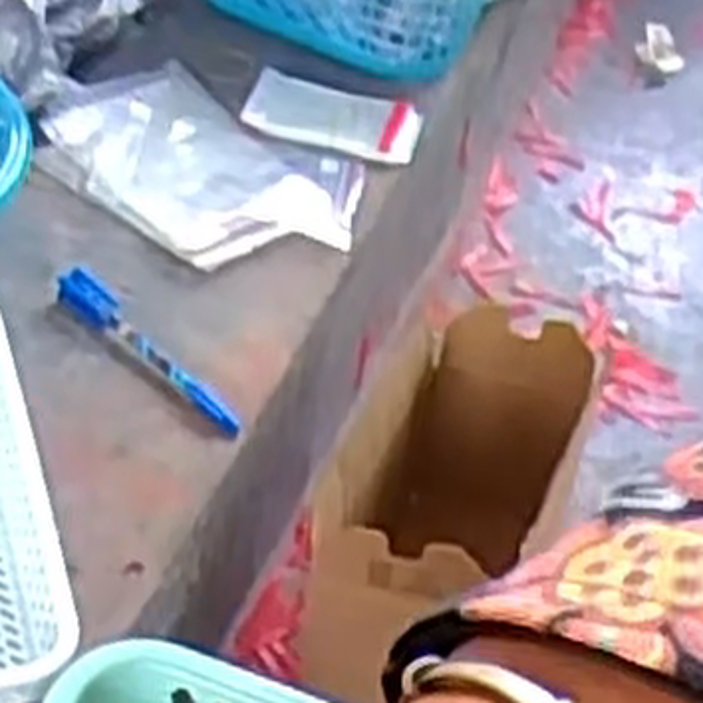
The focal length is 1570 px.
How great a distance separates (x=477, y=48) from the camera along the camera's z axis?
1.230 m

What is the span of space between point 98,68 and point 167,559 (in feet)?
1.461

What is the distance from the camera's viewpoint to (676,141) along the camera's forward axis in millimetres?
1530

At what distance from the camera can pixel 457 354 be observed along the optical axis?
1.036 metres

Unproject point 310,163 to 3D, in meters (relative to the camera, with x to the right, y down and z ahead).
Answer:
(-0.029, -0.133, 1.110)

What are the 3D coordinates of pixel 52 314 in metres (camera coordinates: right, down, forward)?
(-0.182, -0.022, 0.947)

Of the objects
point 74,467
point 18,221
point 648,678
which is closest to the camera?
point 648,678

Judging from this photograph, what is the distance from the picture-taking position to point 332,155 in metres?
1.124

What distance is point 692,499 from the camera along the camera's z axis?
1.016ft

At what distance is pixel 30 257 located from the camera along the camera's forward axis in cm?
99.2

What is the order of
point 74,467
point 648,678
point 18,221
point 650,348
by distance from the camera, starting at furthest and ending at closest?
point 650,348
point 18,221
point 74,467
point 648,678

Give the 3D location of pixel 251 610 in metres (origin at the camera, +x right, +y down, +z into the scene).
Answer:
(-0.066, 0.167, 1.037)

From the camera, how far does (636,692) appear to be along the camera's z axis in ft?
0.840

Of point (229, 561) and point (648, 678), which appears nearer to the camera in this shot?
point (648, 678)

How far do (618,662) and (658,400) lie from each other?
39.74 inches

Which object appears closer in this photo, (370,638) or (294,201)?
(370,638)

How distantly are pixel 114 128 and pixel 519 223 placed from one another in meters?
0.439

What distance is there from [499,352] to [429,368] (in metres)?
0.046

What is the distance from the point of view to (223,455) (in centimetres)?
89.9

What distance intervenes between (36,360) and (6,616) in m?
0.188

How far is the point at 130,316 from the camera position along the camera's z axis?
3.138ft

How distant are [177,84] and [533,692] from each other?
0.951m

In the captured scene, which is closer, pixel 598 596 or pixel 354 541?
pixel 598 596
